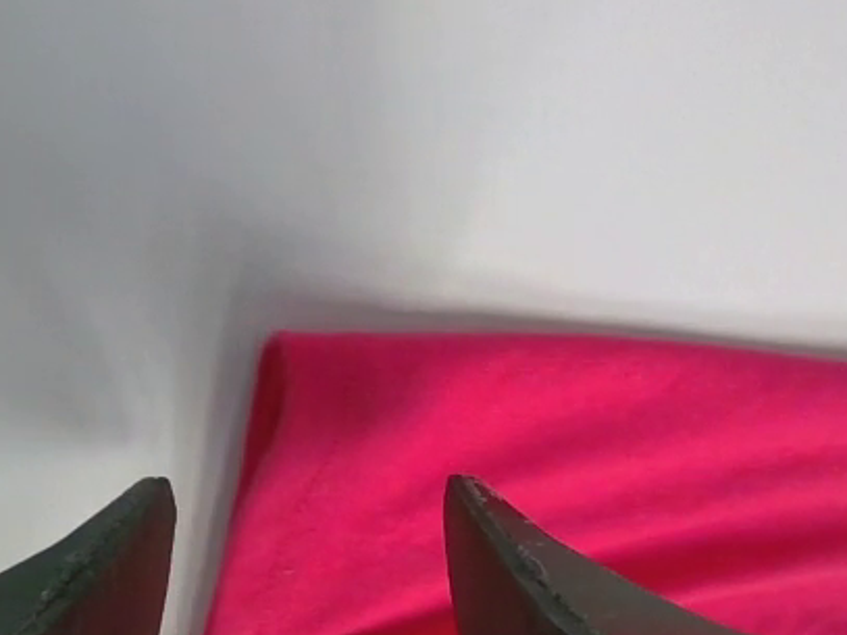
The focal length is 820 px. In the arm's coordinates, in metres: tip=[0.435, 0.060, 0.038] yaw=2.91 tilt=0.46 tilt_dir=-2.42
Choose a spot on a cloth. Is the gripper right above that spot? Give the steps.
Cloth: at (787, 494)
Where the gripper would land: (277, 439)
Offset right in the picture ~ 0.145 m
Offset up in the picture ~ -0.045 m
Picture right, in the arm's axes = (cos(yaw), sin(yaw)) = (cos(2.91), sin(2.91)) = (-0.973, 0.230)
Picture up, in the arm's axes = (-sin(yaw), cos(yaw)) = (-0.230, -0.973)
Move = offset right * picture right + offset up * picture up = 0.145 * (-0.973, 0.230) + (-0.045) * (-0.230, -0.973) = (-0.131, 0.077) m
Target = tip + move = (0.435, 0.060) + (-0.131, 0.077) = (0.304, 0.137) m
Distance to move = sqrt((-0.131)**2 + 0.077**2) = 0.152 m
Lined up (within 0.02 m)? 0.152 >= 0.02, so no
